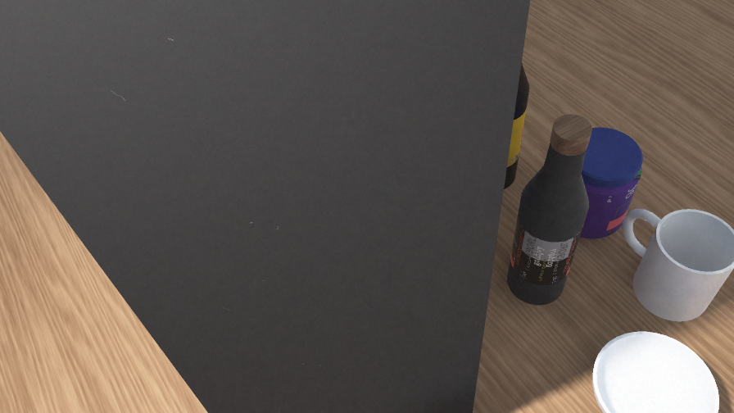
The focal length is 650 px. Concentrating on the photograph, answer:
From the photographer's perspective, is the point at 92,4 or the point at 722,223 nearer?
the point at 92,4

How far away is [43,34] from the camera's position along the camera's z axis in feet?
0.678

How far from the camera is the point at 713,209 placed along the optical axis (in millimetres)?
732

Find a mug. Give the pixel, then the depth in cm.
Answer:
(690, 248), 66.5 cm

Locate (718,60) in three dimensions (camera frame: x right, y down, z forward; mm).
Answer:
(481, -200, 883)

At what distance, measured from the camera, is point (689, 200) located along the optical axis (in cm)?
74.2

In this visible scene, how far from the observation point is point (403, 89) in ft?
0.841

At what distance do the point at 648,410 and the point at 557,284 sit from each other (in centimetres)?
13.9

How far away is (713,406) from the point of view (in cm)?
55.6

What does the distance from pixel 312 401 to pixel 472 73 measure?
30.0 cm

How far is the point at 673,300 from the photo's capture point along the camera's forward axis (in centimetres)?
62.6

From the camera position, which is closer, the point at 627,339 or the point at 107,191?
the point at 107,191

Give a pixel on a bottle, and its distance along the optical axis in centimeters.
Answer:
[551, 216], 56.2 centimeters

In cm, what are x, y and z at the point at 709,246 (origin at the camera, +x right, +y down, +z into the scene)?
(34.2, 4.0, 64.4)

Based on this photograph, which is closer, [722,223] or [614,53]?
[722,223]

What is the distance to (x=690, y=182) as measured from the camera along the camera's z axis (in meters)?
0.758

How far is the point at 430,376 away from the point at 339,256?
7.31 inches

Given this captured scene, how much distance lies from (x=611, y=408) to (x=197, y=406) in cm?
39.5

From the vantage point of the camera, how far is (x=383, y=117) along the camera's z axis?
26.6cm
